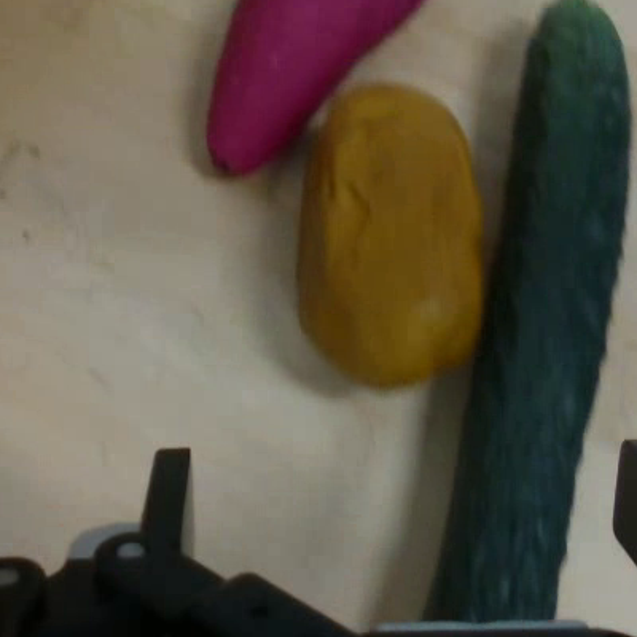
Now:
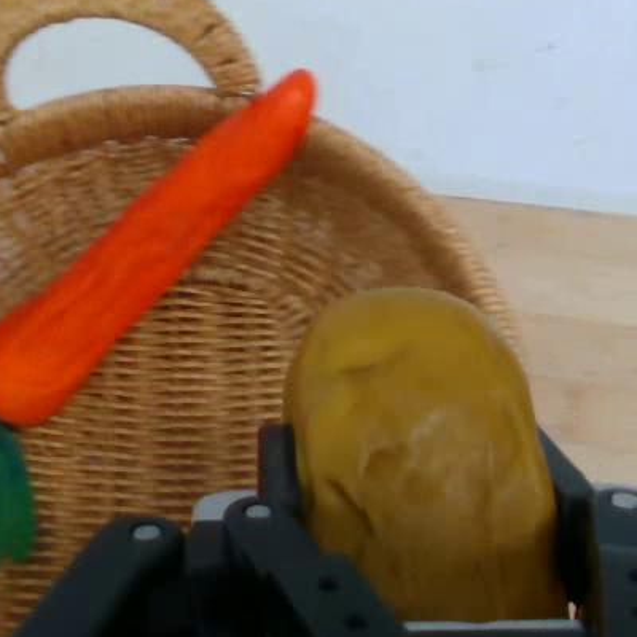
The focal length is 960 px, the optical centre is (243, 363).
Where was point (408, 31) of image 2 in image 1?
out of view
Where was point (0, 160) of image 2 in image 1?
out of view
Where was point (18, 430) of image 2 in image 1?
out of view
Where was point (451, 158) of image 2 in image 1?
out of view
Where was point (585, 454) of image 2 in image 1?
out of view
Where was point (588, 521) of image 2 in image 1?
on the gripper
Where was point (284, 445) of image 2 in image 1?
moved
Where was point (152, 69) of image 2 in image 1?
out of view
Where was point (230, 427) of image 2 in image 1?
out of view
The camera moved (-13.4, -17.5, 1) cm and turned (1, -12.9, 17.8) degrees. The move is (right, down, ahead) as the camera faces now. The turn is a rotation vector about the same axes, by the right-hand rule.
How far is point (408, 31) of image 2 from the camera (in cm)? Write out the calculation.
Same point in image 1: out of view, so can't triangulate
Depth by eye: about 42.0 cm
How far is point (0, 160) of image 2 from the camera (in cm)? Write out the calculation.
Same point in image 1: out of view, so can't triangulate
Depth by eye: about 36.7 cm
